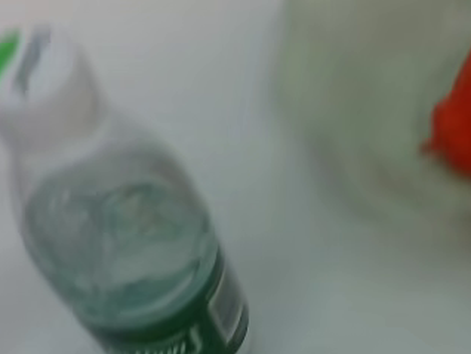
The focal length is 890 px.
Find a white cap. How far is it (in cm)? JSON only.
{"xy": [34, 89], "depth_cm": 24.5}
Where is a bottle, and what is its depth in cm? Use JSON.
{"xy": [117, 230], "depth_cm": 27.9}
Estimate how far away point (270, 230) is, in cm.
41.5
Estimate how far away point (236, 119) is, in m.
0.45
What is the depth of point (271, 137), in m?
0.44
